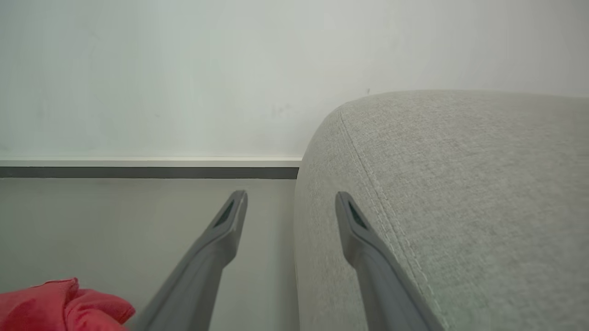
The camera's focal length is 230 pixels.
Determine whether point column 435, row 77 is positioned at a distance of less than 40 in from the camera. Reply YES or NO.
YES
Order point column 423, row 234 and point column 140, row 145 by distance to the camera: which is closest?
point column 423, row 234
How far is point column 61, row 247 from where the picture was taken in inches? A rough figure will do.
about 17 in
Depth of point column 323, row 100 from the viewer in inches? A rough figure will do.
about 20 in
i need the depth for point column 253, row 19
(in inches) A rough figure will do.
about 15 in
